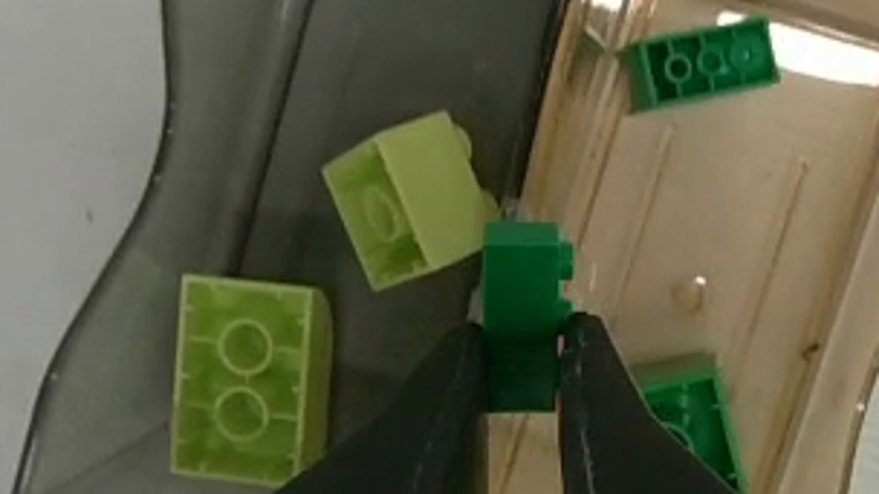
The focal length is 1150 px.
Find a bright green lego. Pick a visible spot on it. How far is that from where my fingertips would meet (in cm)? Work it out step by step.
Where the fingertips would meet: at (529, 344), depth ≈ 14.9 cm
Bright green lego: at (253, 382), depth ≈ 26.6 cm
Ahead = object depth - fingertip depth = 26.6 - 14.9 = 11.7 cm
Right of the fingertips ≈ -6.8 cm
Down from the fingertips ≈ 2.4 cm
Straight-line distance = √(ahead² + right² + down²) = √(11.7² + (-6.8)² + 2.4²) = 13.7 cm
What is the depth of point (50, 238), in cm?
29.2
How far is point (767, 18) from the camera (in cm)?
25.9
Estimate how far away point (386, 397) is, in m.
0.28
